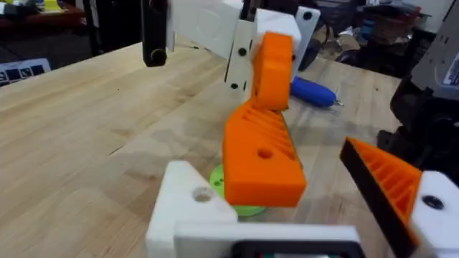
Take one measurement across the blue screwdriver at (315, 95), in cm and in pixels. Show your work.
Actual size ≈ 4.6 cm
Edge pixels: (312, 104), (320, 85)
Size in pixels = √((320 - 312)² + (104 - 85)²) = 21 px
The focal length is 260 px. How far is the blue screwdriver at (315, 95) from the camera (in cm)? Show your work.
Distance from the camera = focal length · actual size / size in pixels = 260 · 4.6 / 21 = 57.0 cm
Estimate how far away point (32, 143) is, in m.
0.40
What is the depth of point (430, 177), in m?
0.12
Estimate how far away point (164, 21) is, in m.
0.31
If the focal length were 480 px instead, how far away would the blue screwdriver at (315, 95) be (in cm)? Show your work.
Distance from the camera = focal length · actual size / size in pixels = 480 · 4.6 / 21 = 105.1 cm
